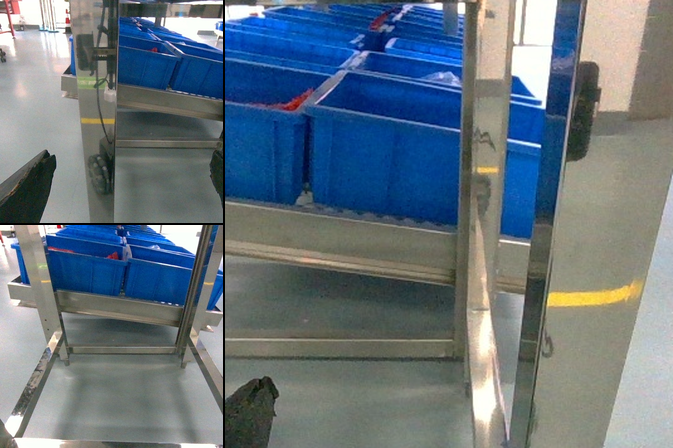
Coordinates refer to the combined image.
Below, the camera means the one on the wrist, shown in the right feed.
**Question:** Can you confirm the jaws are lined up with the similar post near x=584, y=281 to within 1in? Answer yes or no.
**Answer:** No.

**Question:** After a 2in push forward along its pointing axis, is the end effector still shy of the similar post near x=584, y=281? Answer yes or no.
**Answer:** Yes.

